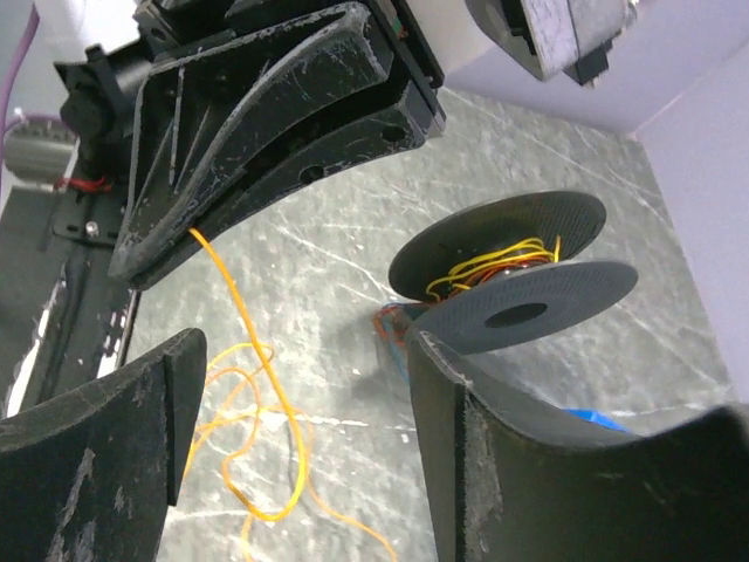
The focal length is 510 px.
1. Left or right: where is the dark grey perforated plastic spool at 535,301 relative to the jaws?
right
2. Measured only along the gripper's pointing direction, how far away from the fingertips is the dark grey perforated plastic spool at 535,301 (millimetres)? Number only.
171
